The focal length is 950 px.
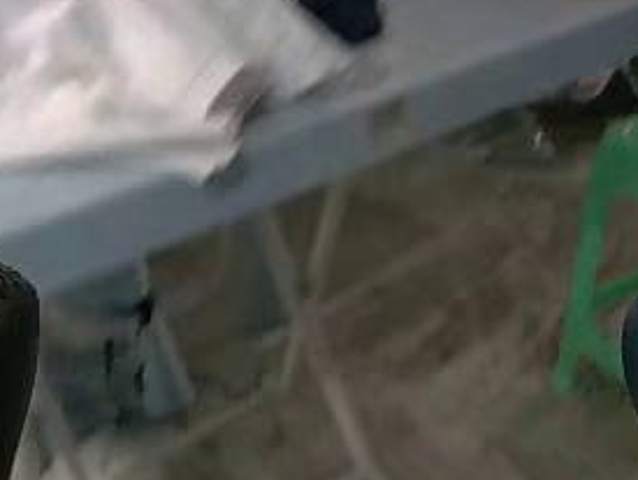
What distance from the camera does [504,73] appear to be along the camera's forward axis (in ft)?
2.135

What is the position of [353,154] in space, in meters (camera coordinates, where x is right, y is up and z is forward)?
(0.021, 0.054, 0.593)

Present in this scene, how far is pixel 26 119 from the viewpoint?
0.573 m

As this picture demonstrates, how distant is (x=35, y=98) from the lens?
0.578 meters

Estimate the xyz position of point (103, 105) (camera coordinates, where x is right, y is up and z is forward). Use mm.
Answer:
(-130, 81, 559)

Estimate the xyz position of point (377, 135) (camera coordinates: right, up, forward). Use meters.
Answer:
(0.036, 0.066, 0.601)

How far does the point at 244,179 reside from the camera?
55.0 cm

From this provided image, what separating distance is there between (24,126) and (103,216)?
0.111m

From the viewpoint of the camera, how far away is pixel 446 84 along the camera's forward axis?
62.1cm

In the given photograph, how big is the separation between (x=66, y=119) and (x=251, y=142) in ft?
0.376

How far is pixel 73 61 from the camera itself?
577 millimetres

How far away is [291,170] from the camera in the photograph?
568 mm

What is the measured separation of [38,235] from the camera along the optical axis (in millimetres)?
483

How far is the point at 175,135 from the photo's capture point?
0.542m
